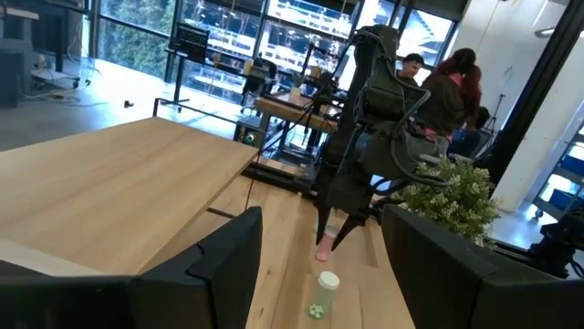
The distance between the camera and point (x=27, y=96) comes out to 10 feet.
The z-distance from the camera to point (x=336, y=100) is 7 feet.
Point (x=253, y=41) has a depth from the camera of 13 feet.
The z-distance from the camera to point (x=543, y=19) is 13 feet.
The real-world distance between point (x=244, y=275) and point (x=27, y=96) is approximately 13 feet.
Point (x=92, y=86) sits 13 feet from the camera.
The camera sees point (x=142, y=81) at a depth of 14 feet.
Taking depth into account, point (x=253, y=41) and point (x=92, y=86) are 7 feet apart.
